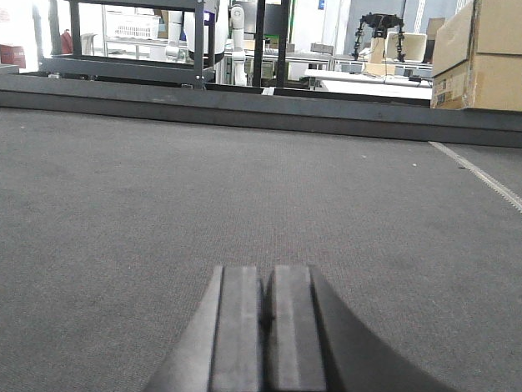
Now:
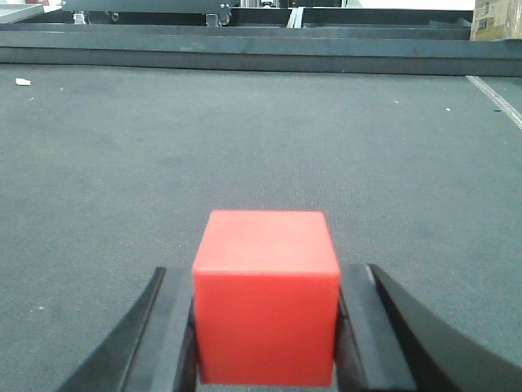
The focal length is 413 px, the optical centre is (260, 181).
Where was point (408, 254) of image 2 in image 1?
[384, 283]
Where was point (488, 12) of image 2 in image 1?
[445, 87]
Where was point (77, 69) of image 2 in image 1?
[43, 113]
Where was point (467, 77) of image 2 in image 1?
[429, 143]
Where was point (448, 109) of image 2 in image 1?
[414, 164]
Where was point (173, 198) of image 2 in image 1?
[128, 224]
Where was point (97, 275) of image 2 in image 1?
[25, 293]
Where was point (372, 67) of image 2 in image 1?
[340, 128]
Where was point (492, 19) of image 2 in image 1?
[450, 93]
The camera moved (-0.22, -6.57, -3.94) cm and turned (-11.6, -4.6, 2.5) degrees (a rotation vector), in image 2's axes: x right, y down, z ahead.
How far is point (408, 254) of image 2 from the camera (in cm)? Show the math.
Same point in image 1: (384, 283)
Lens distortion: small
With the camera's turn undone = (384, 283) rotated by (11.6, 4.6, -2.5) degrees = (420, 193)
Shift in y = 193 - 254 = -61 px
Pixels from centre = 193 - 181 = 12 px
Depth = (focal length · move down - pixels from centre · move ahead) / shift = (413 · (-6.57) - 12 · (-3.94)) / (-61) = (-2713.41 - (-47.28)) / (-61) = -2666.13 / (-61) = 43.7 cm
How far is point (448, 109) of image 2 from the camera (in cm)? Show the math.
Same point in image 1: (414, 164)
Lens distortion: small
With the camera's turn undone = (414, 164) rotated by (11.6, 4.6, -2.5) degrees = (456, 68)
Shift in y = 68 - 109 = -41 px
Pixels from centre = 68 - 181 = -113 px
Depth = (focal length · move down - pixels from centre · move ahead) / shift = (413 · (-6.57) - (-113) · (-3.94)) / (-41) = (-2713.41 - 445.22) / (-41) = -3158.63 / (-41) = 77.0 cm
